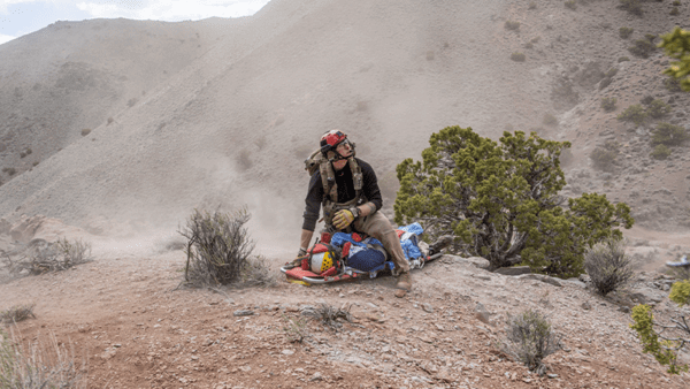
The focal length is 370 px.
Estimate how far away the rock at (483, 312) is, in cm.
413.9
